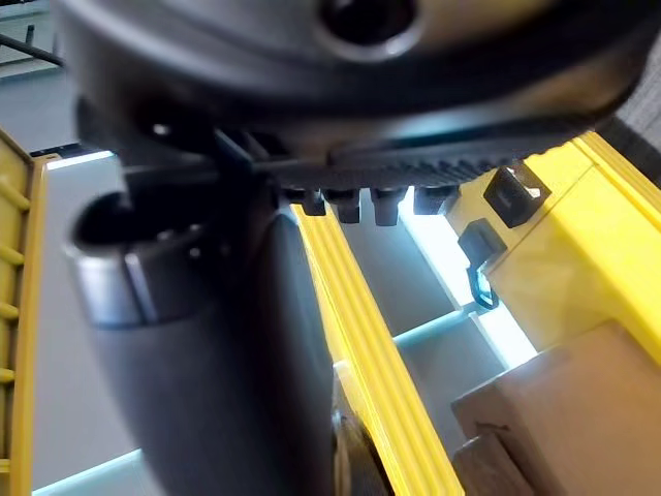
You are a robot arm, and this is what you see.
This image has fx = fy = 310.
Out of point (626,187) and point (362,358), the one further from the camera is point (626,187).
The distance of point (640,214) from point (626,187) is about 49 millimeters.
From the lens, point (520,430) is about 448 millimeters away.
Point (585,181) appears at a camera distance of 571 millimeters.
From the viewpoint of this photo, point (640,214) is 500 millimeters away.
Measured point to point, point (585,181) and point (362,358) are 553 millimeters apart.
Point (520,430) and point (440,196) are 482 millimeters apart.
